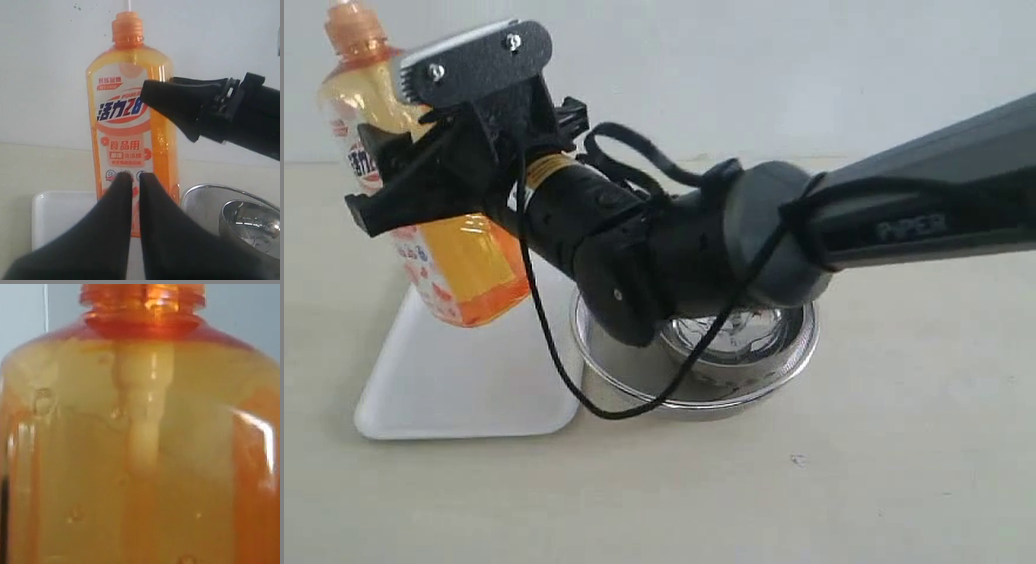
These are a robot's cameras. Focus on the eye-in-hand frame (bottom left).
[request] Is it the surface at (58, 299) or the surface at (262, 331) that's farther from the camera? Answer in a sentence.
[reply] It would be the surface at (58, 299).
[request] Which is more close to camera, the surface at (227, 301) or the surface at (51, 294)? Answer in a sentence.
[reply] The surface at (227, 301) is the nearer one.
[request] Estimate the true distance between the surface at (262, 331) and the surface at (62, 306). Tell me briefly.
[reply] 349 mm
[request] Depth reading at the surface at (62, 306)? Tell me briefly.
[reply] 756 mm from the camera.
